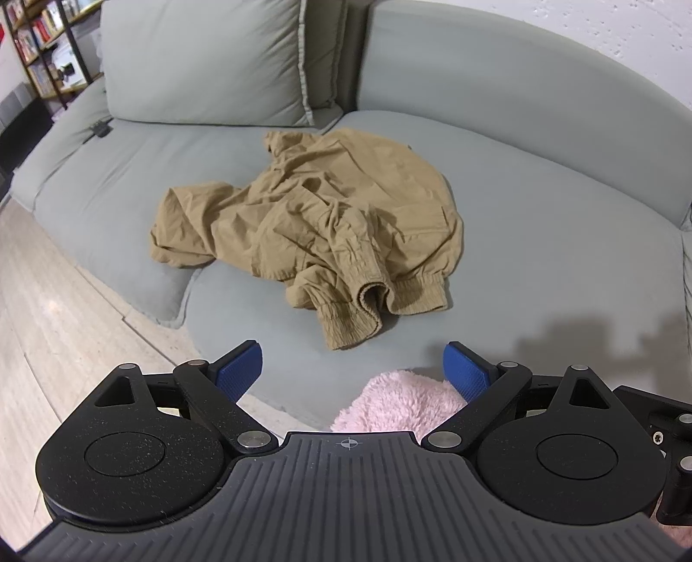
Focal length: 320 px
point x=311, y=15 range from camera: 415 mm.
point x=472, y=119 range from camera: 529 mm.
point x=127, y=106 range from camera: 547 mm.
point x=115, y=174 range from camera: 517 mm.
point x=149, y=164 range from camera: 522 mm.
